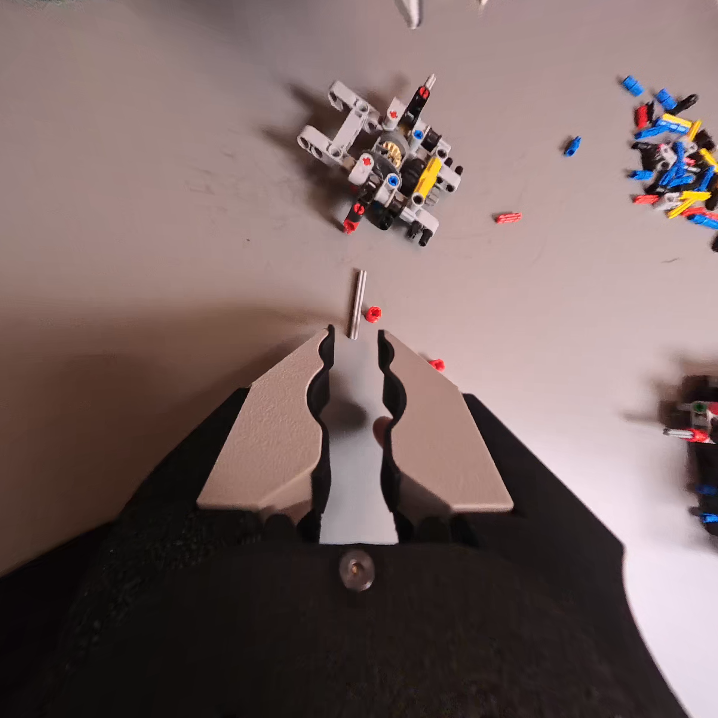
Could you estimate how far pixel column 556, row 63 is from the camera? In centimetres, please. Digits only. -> 21.4
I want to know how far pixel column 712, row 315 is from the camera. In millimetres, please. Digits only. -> 204
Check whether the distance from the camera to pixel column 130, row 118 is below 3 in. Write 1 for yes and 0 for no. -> 0
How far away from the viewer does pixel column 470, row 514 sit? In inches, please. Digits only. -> 2.4
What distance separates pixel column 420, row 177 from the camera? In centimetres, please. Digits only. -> 16.5
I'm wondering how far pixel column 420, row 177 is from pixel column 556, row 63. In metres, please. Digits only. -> 0.162
